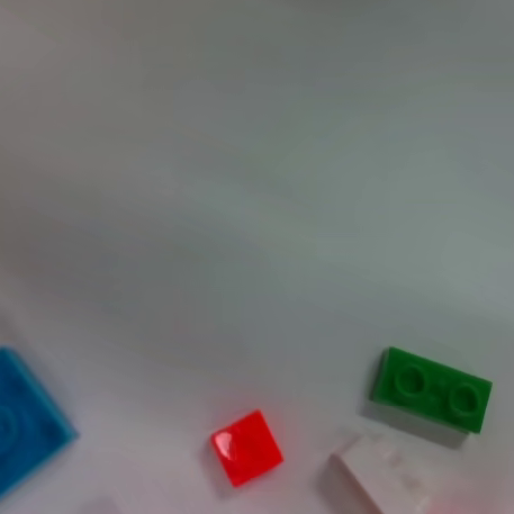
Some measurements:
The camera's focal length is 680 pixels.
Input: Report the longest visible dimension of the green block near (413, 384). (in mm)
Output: 31
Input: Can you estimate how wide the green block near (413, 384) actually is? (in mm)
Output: 16
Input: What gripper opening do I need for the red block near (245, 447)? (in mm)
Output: 15
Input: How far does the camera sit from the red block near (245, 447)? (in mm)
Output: 189
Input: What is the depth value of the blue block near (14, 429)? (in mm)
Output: 185
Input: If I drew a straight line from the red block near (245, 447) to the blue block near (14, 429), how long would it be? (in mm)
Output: 62
